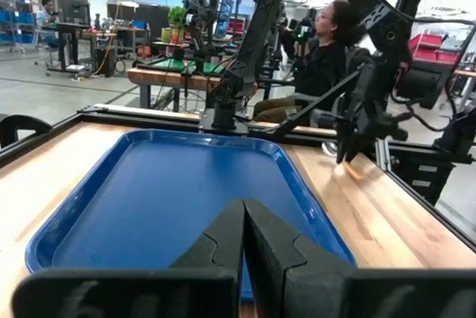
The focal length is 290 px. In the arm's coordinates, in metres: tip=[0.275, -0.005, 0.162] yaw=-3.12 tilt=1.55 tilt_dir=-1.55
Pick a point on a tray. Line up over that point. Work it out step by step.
Tray: pixel (139, 208)
Spot straight below the gripper: below the picture
Error right in the picture: about -0.107 m
Error up in the picture: about 0.254 m
Picture right, in the arm's axes = (cos(yaw), sin(yaw)) = (cos(-3.12), sin(-3.12)) = (-1.000, -0.022)
Picture up, in the arm's axes = (-sin(yaw), cos(yaw)) = (0.022, -1.000)
Move = error right * picture right + error up * picture up = -0.107 * (-1.000, -0.022) + 0.254 * (0.022, -1.000) = (0.113, -0.252) m
Goal = tip + move = (0.275, -0.005) + (0.113, -0.252) = (0.388, -0.257) m
Distance to move = sqrt(0.113^2 + (-0.252)^2) = 0.276 m
Lined up before the move (within 0.02 m)? 0.276 >= 0.02, so no
